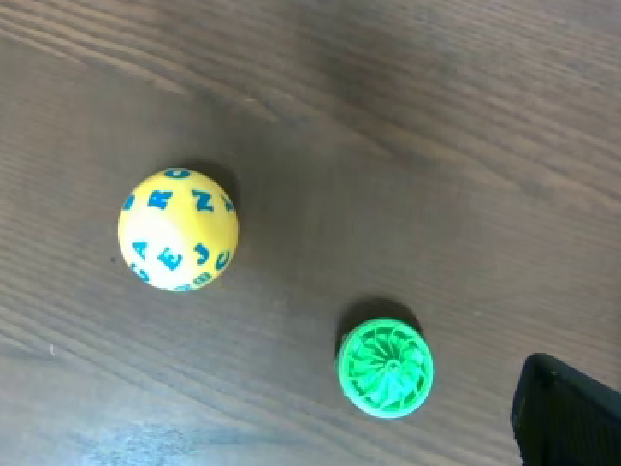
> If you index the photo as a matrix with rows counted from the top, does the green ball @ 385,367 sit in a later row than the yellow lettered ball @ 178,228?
yes
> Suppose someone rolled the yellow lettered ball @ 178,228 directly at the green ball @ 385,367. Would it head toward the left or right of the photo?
right
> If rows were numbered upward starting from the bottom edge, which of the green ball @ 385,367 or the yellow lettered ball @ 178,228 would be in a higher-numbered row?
the yellow lettered ball
